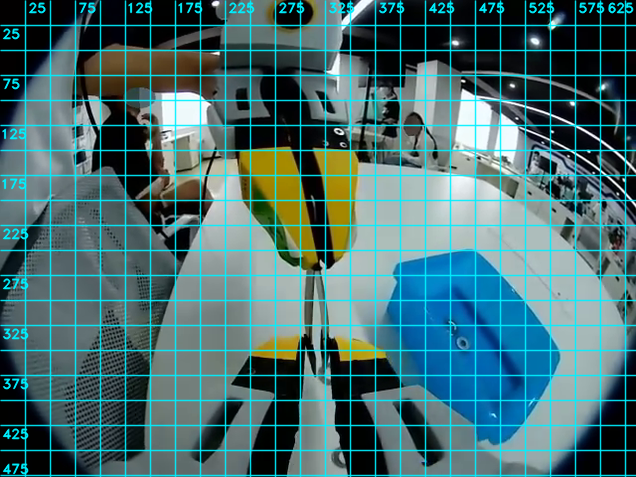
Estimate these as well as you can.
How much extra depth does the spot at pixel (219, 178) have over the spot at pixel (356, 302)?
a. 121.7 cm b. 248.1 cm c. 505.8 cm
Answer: b
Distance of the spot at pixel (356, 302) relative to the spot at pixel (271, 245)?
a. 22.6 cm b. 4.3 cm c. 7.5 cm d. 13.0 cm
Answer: d
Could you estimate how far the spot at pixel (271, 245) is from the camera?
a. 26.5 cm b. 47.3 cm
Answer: a
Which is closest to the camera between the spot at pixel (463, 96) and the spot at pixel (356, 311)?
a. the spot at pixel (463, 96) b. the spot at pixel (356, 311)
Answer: b
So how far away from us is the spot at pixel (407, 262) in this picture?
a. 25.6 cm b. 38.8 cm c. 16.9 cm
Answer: c
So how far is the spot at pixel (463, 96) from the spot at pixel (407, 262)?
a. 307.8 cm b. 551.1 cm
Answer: b
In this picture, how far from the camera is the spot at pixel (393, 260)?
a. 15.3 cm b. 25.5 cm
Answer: b
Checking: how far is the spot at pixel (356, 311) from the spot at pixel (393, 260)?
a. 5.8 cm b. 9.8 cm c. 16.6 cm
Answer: b
